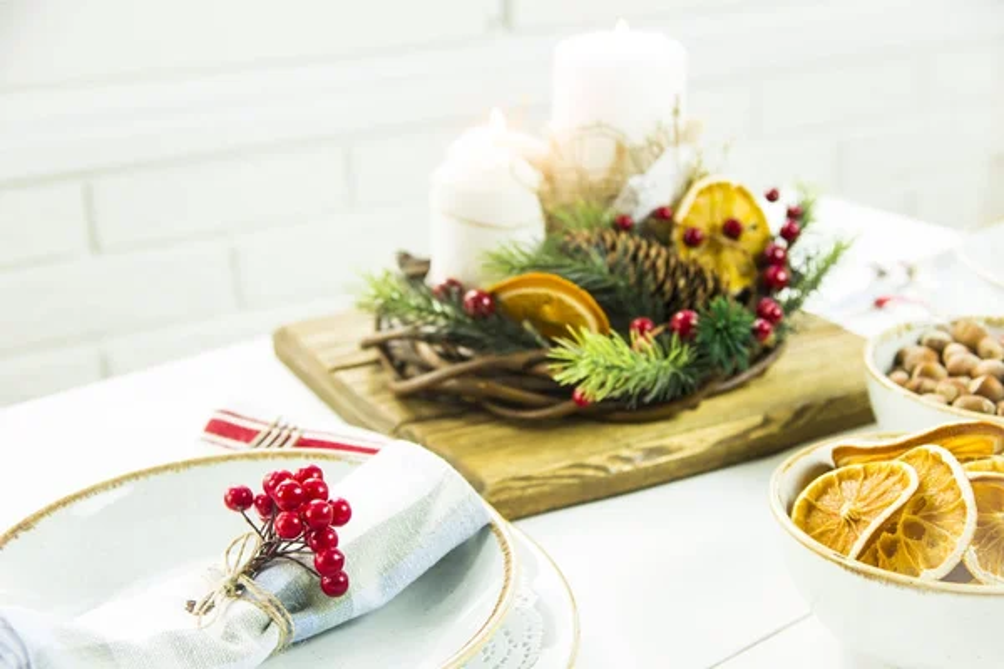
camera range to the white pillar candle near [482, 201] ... 95.7 cm
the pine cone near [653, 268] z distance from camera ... 94.6 cm
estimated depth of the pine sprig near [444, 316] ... 95.2 cm
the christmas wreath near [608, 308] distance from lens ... 96.4 cm
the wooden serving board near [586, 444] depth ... 89.2 cm
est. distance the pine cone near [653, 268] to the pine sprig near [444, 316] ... 11.6 cm
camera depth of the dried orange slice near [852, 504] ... 72.6 cm
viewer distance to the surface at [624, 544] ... 83.0 cm
